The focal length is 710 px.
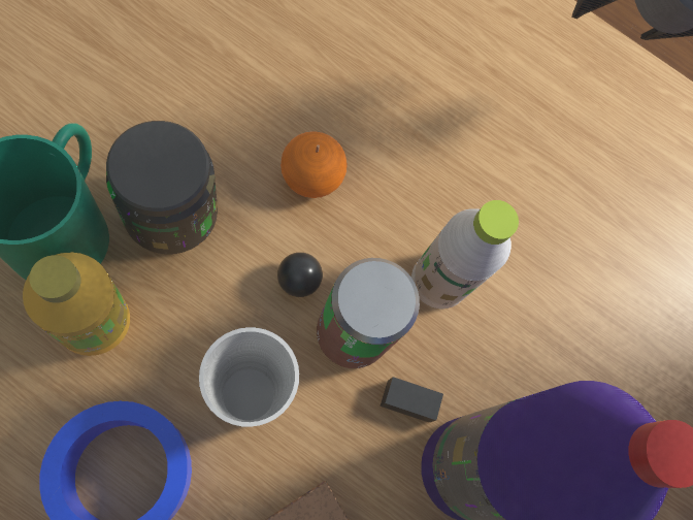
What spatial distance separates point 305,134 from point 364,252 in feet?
0.394

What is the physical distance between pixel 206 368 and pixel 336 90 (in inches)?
13.02

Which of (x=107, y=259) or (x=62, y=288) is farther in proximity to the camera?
(x=107, y=259)

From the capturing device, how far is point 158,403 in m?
0.592

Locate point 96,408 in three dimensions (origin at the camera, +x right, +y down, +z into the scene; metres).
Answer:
(-0.189, 0.112, 0.539)

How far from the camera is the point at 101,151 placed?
0.652 m

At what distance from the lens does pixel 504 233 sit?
50.5cm

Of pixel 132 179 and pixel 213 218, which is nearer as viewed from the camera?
pixel 132 179

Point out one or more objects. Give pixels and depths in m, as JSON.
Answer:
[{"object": "cup", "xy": [249, 377], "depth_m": 0.605}, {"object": "jar", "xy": [163, 186], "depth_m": 0.542}, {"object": "block", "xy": [411, 399], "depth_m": 0.598}]

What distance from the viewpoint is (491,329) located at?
65.2 centimetres

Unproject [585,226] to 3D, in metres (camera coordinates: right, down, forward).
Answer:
(0.238, -0.033, 0.699)

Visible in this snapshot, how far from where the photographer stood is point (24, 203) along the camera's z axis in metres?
0.616

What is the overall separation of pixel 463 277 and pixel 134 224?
265 millimetres

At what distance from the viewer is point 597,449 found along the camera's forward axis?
13.75 inches

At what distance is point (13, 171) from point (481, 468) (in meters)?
0.421

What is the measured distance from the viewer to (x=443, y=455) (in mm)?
540

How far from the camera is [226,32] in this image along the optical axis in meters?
0.708
